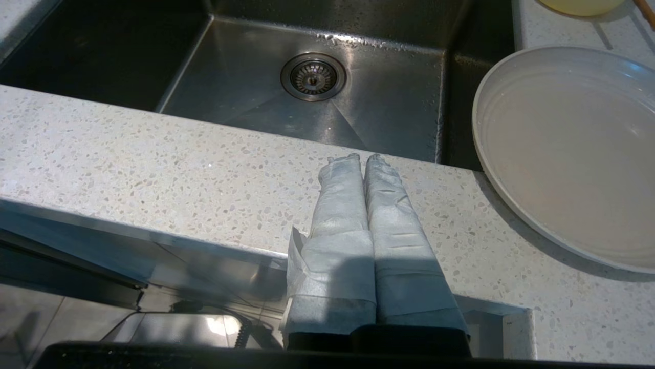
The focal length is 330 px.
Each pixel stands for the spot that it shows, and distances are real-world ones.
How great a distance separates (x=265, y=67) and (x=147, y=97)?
211 mm

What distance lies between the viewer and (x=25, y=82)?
0.349 meters

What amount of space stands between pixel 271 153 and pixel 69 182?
15.8 centimetres

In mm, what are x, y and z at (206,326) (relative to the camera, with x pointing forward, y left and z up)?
(806, 297, -346)

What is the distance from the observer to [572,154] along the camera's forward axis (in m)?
0.262

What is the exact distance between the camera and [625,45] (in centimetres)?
33.1

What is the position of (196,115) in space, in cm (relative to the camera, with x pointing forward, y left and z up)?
(57.1, 22.7, 12.1)

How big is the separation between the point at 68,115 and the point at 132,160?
80 mm

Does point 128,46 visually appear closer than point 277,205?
No

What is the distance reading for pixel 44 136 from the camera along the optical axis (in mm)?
272

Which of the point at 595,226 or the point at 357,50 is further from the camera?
the point at 357,50

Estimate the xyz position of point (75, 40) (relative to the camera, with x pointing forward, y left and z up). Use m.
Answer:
(0.400, 0.308, 0.177)

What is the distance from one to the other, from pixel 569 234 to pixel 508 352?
0.092 metres

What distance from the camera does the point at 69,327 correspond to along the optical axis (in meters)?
1.028

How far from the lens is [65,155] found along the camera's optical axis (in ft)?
0.869

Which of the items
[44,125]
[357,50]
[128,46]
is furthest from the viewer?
[357,50]

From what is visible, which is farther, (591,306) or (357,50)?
(357,50)

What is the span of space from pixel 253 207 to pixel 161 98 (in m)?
0.428

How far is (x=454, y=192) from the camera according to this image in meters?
0.253

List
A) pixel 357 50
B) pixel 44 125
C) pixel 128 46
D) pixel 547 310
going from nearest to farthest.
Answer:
1. pixel 547 310
2. pixel 44 125
3. pixel 128 46
4. pixel 357 50

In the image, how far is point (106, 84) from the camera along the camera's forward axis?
0.451 meters

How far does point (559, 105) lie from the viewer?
28.2 centimetres

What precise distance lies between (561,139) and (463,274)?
147mm
